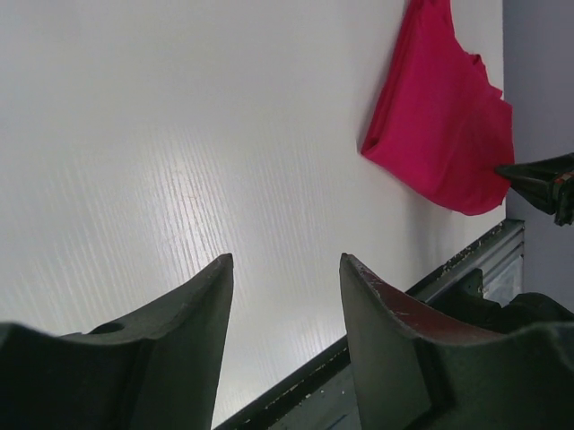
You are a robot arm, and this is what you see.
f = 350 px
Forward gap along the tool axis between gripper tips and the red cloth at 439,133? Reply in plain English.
28.5 centimetres from the fingertips.
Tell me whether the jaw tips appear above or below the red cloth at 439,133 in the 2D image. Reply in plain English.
The jaw tips appear below the red cloth at 439,133 in the 2D image.
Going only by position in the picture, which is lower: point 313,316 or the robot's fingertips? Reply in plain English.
In the picture, point 313,316 appears lower than the robot's fingertips.
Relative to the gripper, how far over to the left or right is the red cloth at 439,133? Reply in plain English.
That's 19.8 centimetres right.
